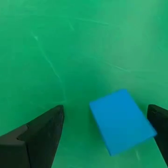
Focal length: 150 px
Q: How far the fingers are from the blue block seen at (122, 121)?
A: Close to 20 millimetres.
